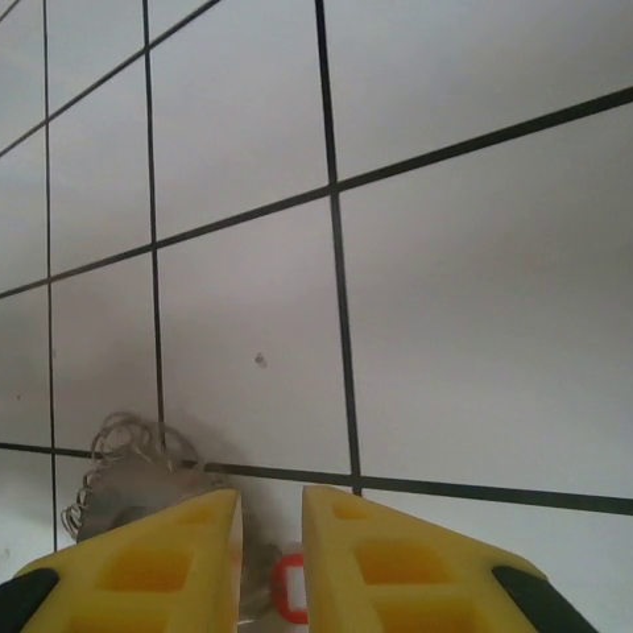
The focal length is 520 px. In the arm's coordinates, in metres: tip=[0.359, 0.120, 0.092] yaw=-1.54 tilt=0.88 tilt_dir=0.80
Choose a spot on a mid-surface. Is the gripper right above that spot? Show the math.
Mid-surface: at (361, 243)
Going straight down, the gripper lands at: (446, 461)
Error right in the picture ≈ -0.023 m
Error up in the picture ≈ 0.070 m
Picture right, in the arm's axes = (cos(yaw), sin(yaw)) = (cos(-1.54), sin(-1.54)) = (0.031, -1.000)
Picture up, in the arm's axes = (-sin(yaw), cos(yaw)) = (1.000, 0.031)
Move = error right × picture right + error up × picture up = -0.023 × (0.031, -1.000) + 0.070 × (1.000, 0.031) = (0.069, 0.025) m
New position = tip + move = (0.359, 0.120) + (0.069, 0.025) = (0.428, 0.145) m
Distance to move = √(0.069² + 0.025²) = 0.073 m
Lined up (within 0.02 m)? 0.073 ≥ 0.02, so no
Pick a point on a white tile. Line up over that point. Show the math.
White tile: at (98, 139)
Going straight down, the gripper lands at: (446, 461)
Error right in the picture ≈ -0.177 m
Error up in the picture ≈ 0.158 m
Picture right, in the arm's axes = (cos(yaw), sin(yaw)) = (cos(-1.54), sin(-1.54)) = (0.031, -1.000)
Picture up, in the arm's axes = (-sin(yaw), cos(yaw)) = (1.000, 0.031)
Move = error right × picture right + error up × picture up = -0.177 × (0.031, -1.000) + 0.158 × (1.000, 0.031) = (0.153, 0.182) m
New position = tip + move = (0.359, 0.120) + (0.153, 0.182) = (0.512, 0.302) m
Distance to move = √(0.153² + 0.182²) = 0.238 m
Lined up before the move (within 0.02 m)? 0.238 ≥ 0.02, so no
